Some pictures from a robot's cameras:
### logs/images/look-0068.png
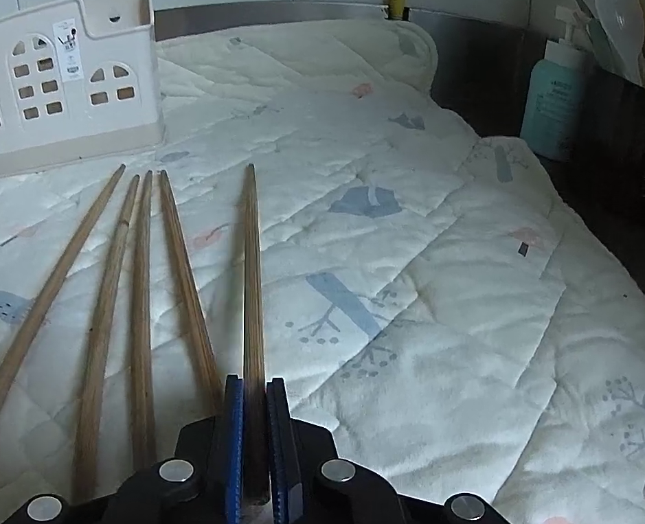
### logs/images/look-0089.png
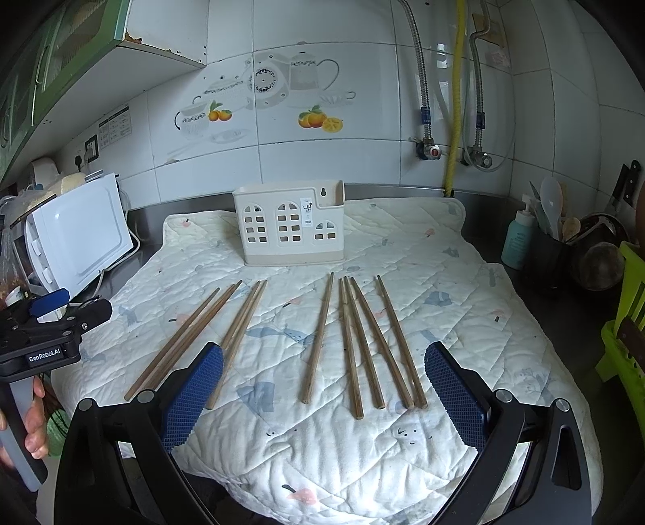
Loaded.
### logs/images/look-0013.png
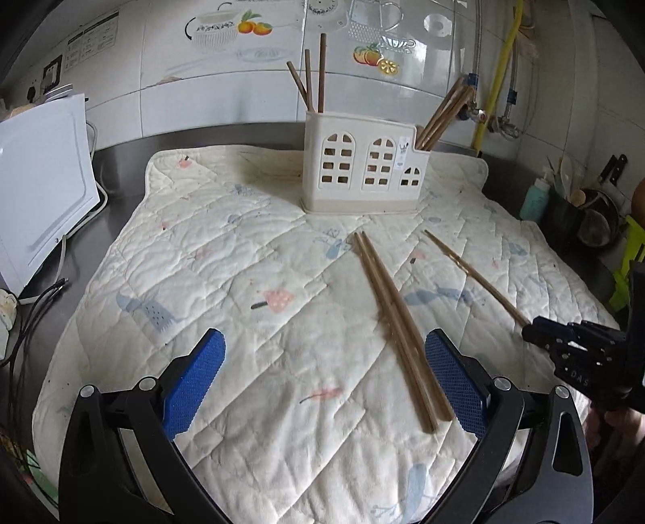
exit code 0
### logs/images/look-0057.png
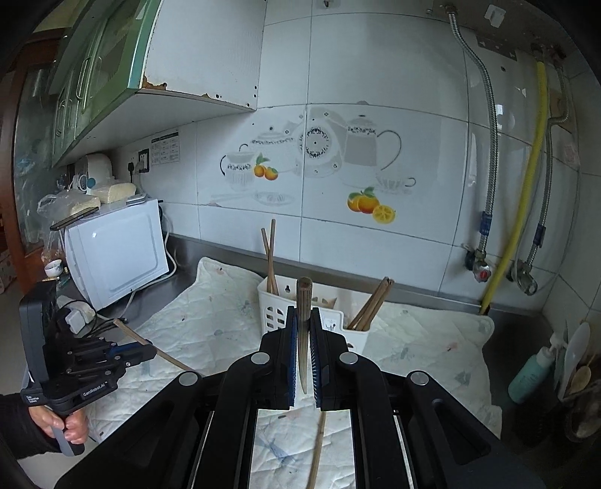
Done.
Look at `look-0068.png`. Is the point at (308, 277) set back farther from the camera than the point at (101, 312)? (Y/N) Y.
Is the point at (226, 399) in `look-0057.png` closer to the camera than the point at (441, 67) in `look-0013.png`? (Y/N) Y.
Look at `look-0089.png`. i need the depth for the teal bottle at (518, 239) Roughly 39.6 cm.
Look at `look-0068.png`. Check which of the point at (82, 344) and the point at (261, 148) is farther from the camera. The point at (261, 148).
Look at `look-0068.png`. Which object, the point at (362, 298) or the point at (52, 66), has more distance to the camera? The point at (52, 66).
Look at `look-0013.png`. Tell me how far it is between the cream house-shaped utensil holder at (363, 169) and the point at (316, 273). Roughly 17.0 cm.
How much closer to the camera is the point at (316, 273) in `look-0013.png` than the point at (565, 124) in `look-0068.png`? 11.4 cm.
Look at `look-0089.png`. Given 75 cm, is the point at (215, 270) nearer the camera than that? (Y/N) Y.
